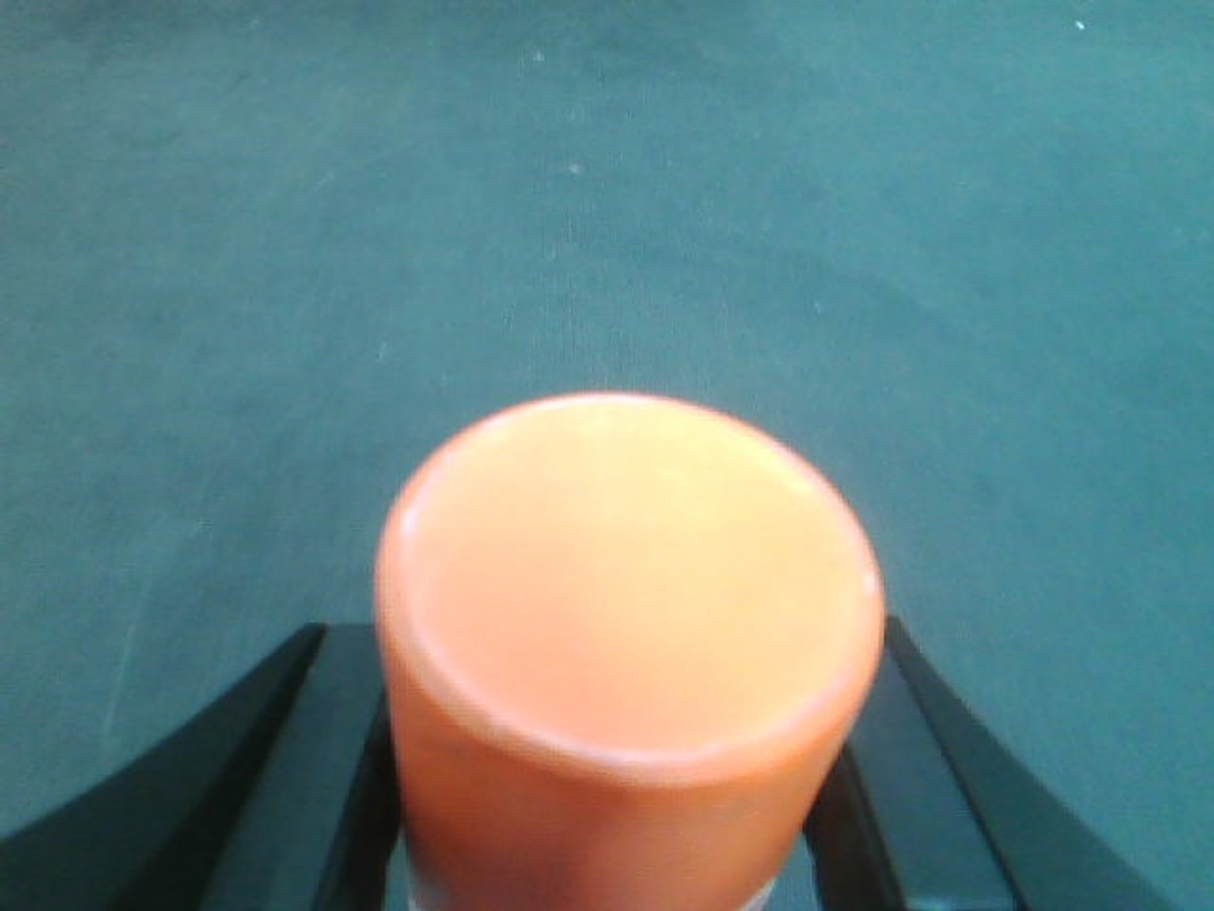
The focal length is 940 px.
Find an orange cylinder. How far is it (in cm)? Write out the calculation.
Location: (630, 617)
Opposite edges: (382, 651), (879, 651)
Span in the image = 879 − 382 = 497 px
Physical span ≈ 4.1 cm
Depth = focal length × physical span ÷ span in the image = 940 × 4.1 ÷ 497 = 7.8 cm
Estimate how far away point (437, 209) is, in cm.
56.1
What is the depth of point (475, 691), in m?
0.072
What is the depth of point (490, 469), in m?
0.090
